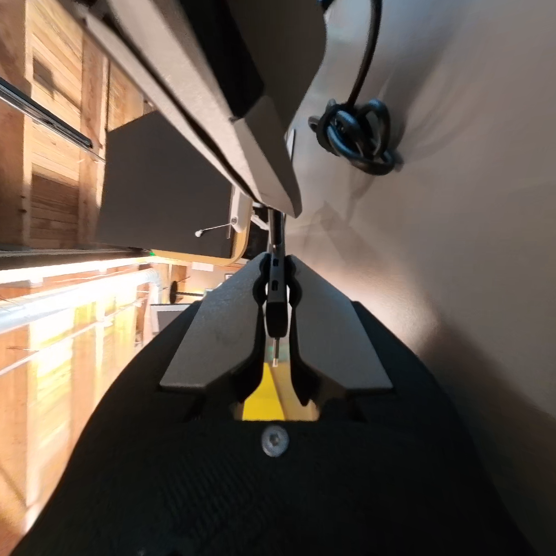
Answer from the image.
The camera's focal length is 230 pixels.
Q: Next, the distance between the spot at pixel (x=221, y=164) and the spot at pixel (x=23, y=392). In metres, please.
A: roughly 4.033 metres
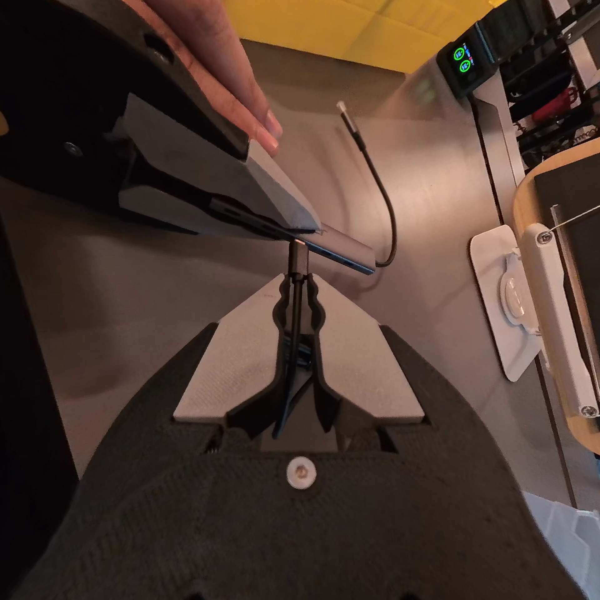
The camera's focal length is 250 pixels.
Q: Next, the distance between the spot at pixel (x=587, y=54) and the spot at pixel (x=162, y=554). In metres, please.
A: roughly 0.919 metres
